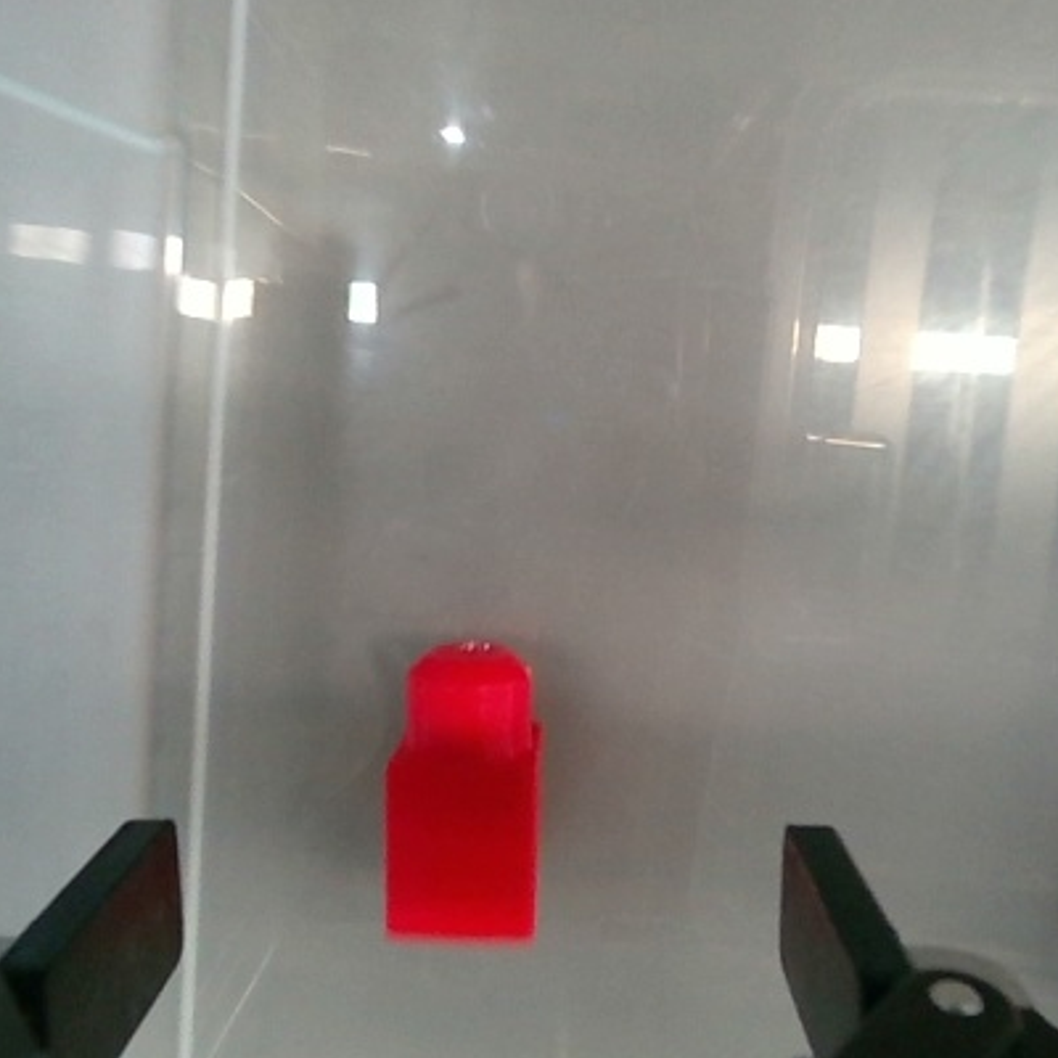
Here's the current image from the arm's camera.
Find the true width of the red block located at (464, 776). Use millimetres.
around 30mm
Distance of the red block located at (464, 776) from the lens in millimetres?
around 205mm
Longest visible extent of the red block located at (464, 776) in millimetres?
around 58mm
